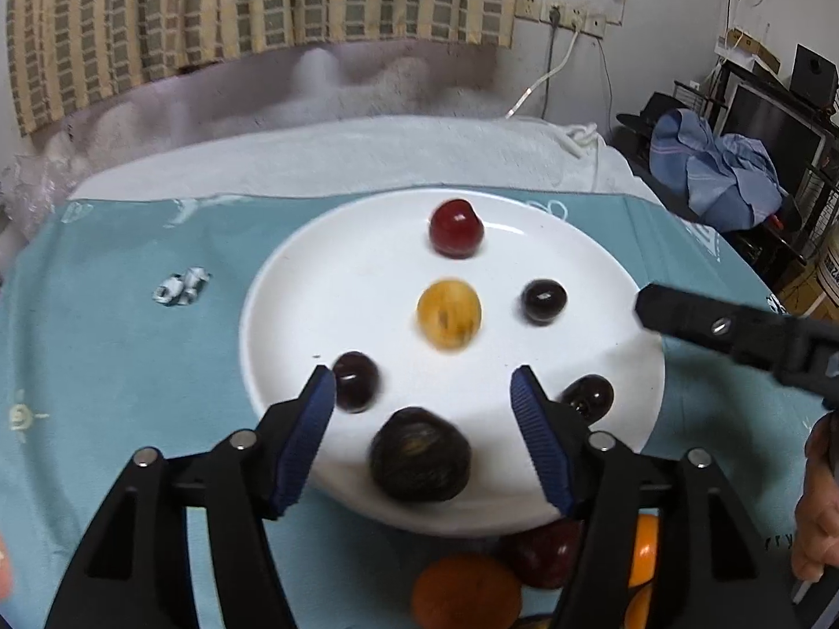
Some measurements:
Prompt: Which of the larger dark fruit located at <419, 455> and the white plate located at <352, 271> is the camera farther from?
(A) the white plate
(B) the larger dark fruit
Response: A

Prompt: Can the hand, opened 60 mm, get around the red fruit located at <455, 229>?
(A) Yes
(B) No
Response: A

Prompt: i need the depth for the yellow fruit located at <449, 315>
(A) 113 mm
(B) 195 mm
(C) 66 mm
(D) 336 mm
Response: B

